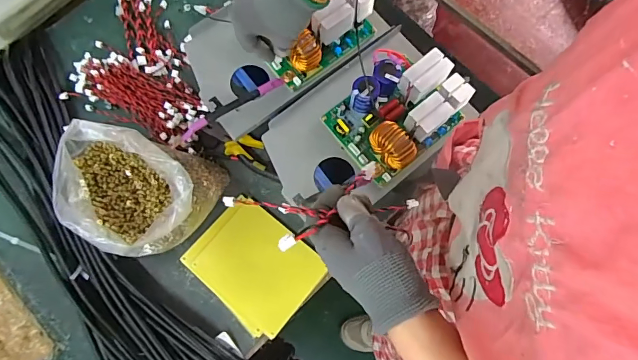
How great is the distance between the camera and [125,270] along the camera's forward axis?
0.558 meters

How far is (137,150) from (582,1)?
673mm

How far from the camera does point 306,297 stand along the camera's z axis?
1.886 ft

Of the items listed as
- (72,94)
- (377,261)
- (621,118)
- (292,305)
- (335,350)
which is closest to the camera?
(621,118)

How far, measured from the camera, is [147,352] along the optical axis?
537 mm

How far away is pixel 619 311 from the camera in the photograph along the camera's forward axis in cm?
17.7

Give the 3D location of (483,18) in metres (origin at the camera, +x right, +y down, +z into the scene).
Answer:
(0.245, -0.242, 0.620)

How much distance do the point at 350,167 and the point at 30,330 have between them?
0.482 meters

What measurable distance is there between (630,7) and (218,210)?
1.635 ft

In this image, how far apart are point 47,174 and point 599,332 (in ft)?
2.206

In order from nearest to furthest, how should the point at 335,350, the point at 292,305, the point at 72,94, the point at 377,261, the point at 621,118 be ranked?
the point at 621,118 < the point at 377,261 < the point at 292,305 < the point at 72,94 < the point at 335,350

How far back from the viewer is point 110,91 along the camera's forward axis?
24.72 inches

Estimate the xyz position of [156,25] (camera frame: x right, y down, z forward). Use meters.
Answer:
(-0.265, -0.251, 0.673)

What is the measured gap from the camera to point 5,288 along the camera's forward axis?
57.4cm

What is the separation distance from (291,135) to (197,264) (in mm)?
226

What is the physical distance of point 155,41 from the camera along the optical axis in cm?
65.9

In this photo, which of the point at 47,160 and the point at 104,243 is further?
the point at 47,160

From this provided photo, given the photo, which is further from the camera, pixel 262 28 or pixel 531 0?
pixel 531 0

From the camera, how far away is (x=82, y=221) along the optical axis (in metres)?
0.460

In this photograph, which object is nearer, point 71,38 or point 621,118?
point 621,118

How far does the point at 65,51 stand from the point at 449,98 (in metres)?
0.588

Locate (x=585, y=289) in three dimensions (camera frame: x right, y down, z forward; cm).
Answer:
(12.3, 5.1, 19.2)

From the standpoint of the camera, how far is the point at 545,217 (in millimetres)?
218
